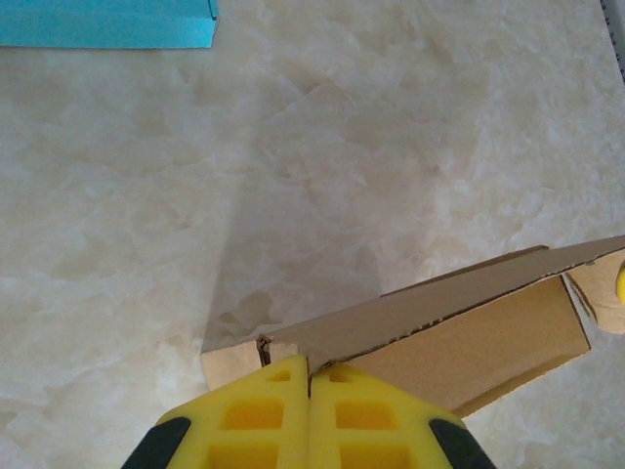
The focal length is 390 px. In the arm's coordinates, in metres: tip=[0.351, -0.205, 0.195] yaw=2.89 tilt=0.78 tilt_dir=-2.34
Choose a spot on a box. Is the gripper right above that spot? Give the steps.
Box: pixel (463, 336)
Going straight down, the gripper lands at: (189, 338)
Error right in the image: about 0.076 m
Error up in the image: about 0.007 m
Image right, in the arm's axes = (cos(yaw), sin(yaw)) = (cos(2.89), sin(2.89)) = (-0.969, 0.249)
Image up, in the arm's axes = (-sin(yaw), cos(yaw)) = (-0.249, -0.969)
Move = error right * image right + error up * image up = 0.076 * (-0.969, 0.249) + 0.007 * (-0.249, -0.969) = (-0.075, 0.012) m
Goal = tip + move = (0.351, -0.205) + (-0.075, 0.012) = (0.276, -0.193) m
Length of the move = sqrt((-0.075)^2 + 0.012^2) = 0.076 m
Lined up (within 0.02 m)? 0.076 >= 0.02, so no
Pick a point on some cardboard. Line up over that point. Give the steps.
Cardboard: pixel (31, 23)
Going straight down, the gripper lands at: (189, 338)
Error right in the image: about -0.106 m
Error up in the image: about 0.184 m
Image right, in the arm's axes = (cos(yaw), sin(yaw)) = (cos(2.89), sin(2.89)) = (-0.969, 0.249)
Image up, in the arm's axes = (-sin(yaw), cos(yaw)) = (-0.249, -0.969)
Move = error right * image right + error up * image up = -0.106 * (-0.969, 0.249) + 0.184 * (-0.249, -0.969) = (0.057, -0.205) m
Goal = tip + move = (0.351, -0.205) + (0.057, -0.205) = (0.408, -0.410) m
Length of the move = sqrt(0.057^2 + (-0.205)^2) = 0.213 m
Already lined up (within 0.02 m)? 0.213 >= 0.02, so no
